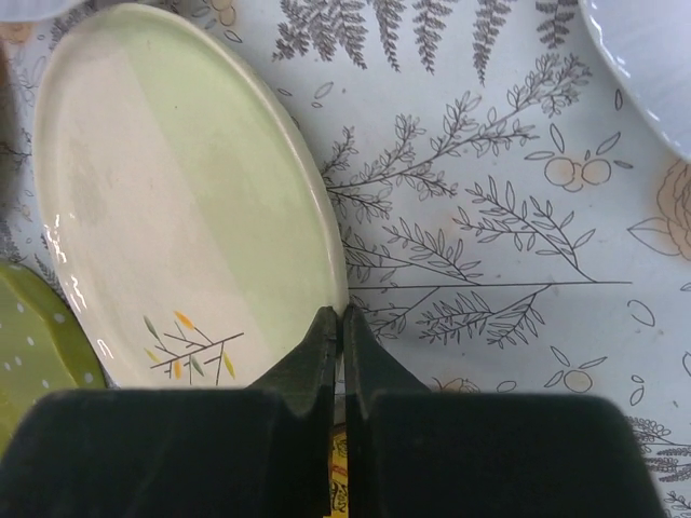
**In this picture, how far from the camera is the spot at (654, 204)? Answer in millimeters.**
approximately 130 millimeters

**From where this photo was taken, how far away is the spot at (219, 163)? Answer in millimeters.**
approximately 183 millimeters

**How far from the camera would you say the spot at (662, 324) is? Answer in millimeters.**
approximately 138 millimeters

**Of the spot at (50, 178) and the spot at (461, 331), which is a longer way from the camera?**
the spot at (50, 178)

